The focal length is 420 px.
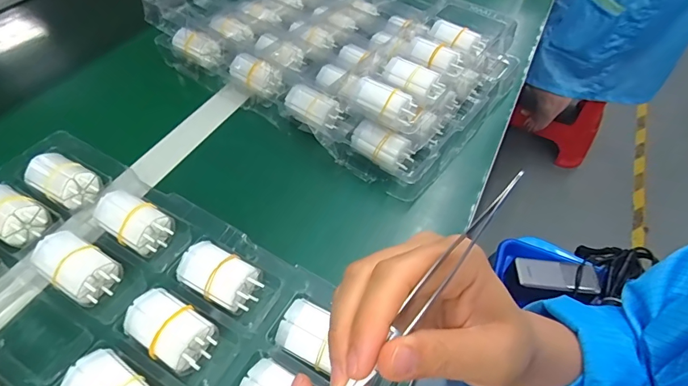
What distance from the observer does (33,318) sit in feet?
1.057

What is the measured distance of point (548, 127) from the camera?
1.338 meters

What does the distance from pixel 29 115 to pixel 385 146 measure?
4.339ft

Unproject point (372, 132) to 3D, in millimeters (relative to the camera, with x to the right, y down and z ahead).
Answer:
(28, -62, 418)

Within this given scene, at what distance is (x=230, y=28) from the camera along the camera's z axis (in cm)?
53.0

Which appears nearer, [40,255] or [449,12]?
[40,255]

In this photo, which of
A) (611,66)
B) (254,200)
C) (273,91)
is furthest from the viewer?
(611,66)

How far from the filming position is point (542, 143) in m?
1.430

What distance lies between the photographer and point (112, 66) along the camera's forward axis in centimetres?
120.4

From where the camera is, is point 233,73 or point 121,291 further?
point 233,73

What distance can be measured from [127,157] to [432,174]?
3.936ft

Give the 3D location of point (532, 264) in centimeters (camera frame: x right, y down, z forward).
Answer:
(29.4, 11.2, 65.3)

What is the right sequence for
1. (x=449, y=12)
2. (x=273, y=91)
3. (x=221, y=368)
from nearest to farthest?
(x=221, y=368) < (x=273, y=91) < (x=449, y=12)

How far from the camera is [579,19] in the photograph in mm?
1143

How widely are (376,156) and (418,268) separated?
0.257 metres

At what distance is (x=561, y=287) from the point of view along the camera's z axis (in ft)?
2.071

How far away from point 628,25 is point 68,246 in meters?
1.333

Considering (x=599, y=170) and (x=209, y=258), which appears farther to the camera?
(x=599, y=170)

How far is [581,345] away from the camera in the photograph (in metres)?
0.252

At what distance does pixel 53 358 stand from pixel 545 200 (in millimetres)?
1488

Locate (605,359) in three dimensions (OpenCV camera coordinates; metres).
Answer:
(0.155, 0.098, 0.250)

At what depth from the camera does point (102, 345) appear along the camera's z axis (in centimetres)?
29.1

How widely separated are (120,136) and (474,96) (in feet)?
3.875
